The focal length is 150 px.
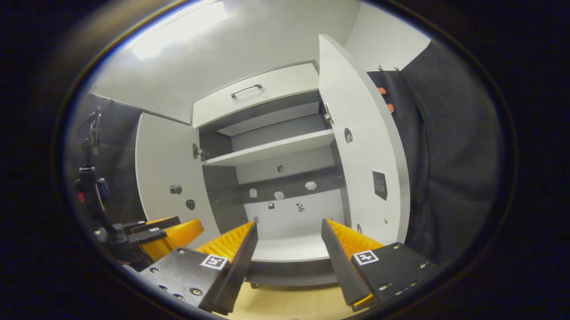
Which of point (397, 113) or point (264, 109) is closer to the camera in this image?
point (264, 109)

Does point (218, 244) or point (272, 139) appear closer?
point (218, 244)

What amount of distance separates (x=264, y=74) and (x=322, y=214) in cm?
63.1

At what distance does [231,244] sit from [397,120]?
94.7 centimetres

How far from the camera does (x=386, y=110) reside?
11.2 cm

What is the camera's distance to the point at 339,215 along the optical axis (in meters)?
0.557

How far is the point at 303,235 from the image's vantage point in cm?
56.2

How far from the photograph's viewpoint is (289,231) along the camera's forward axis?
58.4 cm

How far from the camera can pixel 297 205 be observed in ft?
1.901

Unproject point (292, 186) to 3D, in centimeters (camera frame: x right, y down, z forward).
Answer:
(2.8, 10.5, 58.0)

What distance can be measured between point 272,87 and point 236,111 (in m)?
0.121

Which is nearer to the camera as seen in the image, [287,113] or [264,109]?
[264,109]

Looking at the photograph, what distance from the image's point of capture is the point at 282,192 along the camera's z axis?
0.584 metres

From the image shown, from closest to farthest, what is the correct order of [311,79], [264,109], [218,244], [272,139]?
[218,244], [311,79], [264,109], [272,139]

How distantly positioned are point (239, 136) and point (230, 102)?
231 mm

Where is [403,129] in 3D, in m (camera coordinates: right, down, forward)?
(0.682, -0.225, 0.596)

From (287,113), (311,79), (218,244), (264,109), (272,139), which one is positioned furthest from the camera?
(272,139)

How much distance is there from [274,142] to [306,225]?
0.450 m

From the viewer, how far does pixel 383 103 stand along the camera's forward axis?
0.369 feet

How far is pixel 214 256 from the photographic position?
0.062 meters

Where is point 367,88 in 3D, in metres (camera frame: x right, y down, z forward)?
(0.089, -0.093, 0.116)

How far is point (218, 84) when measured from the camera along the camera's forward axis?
54.2cm

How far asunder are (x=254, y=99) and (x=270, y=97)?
0.147 ft
